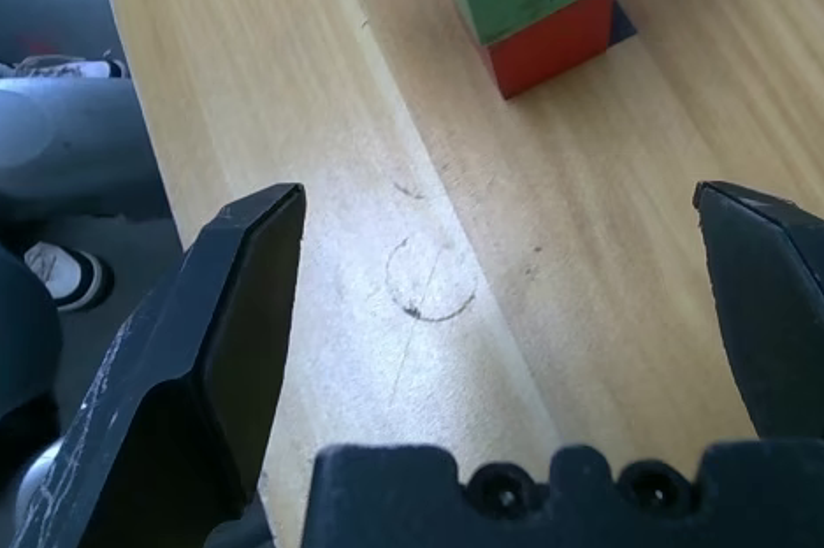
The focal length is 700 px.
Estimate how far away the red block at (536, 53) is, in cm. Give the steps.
True size ≈ 3.9 cm
Edge pixels: (495, 75), (611, 15)
Size in the image = √((611 - 495)² + (75 - 15)²) = 131 px
Distance = focal length · true size / size in the image = 700 · 3.9 / 131 = 20.8 cm
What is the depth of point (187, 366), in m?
0.076
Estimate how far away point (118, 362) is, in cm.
7.7
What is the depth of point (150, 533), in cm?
7.2
